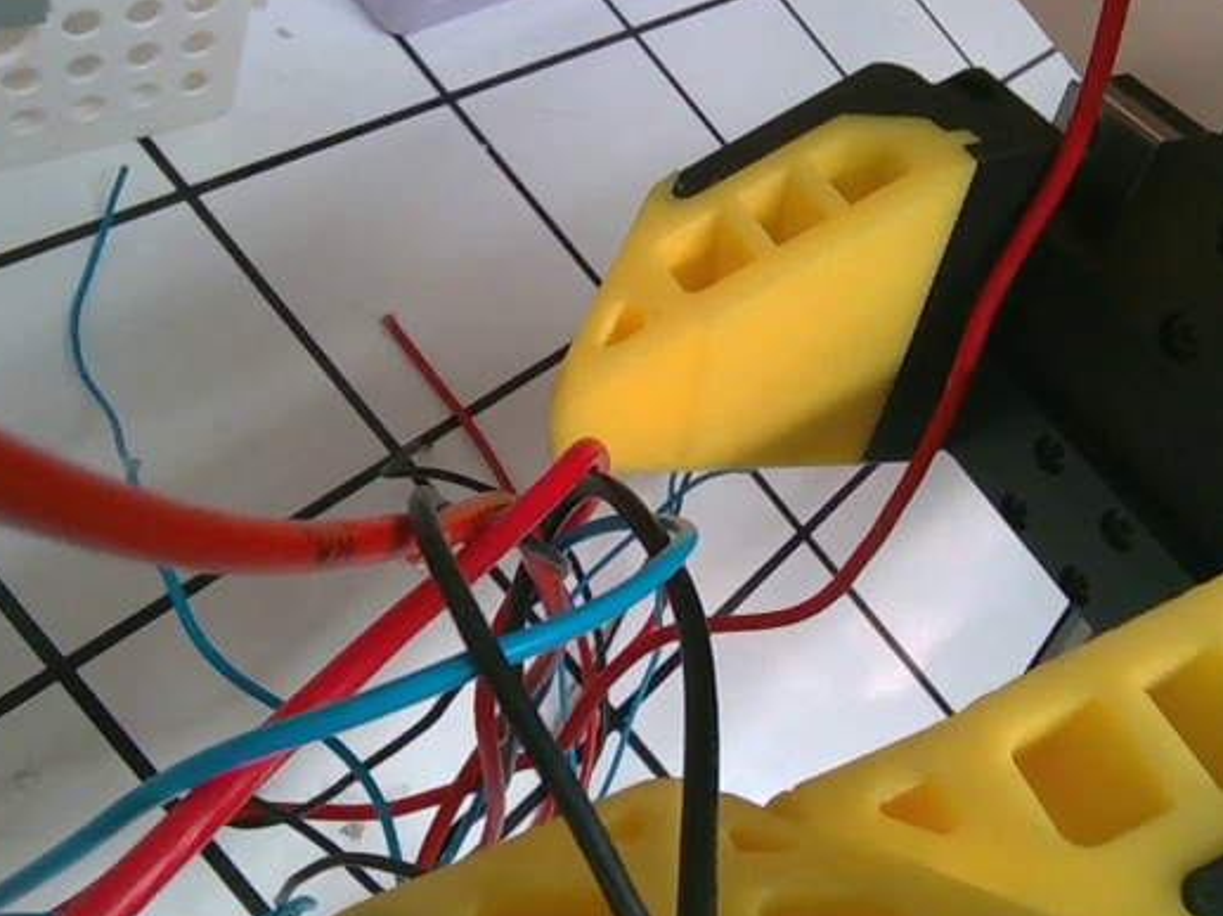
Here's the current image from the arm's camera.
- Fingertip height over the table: 6.7 inches.
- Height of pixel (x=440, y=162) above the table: 0.0 inches.
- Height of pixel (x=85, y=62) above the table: 1.6 inches.
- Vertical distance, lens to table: 10.1 inches.
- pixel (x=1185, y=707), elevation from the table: 8.0 inches.
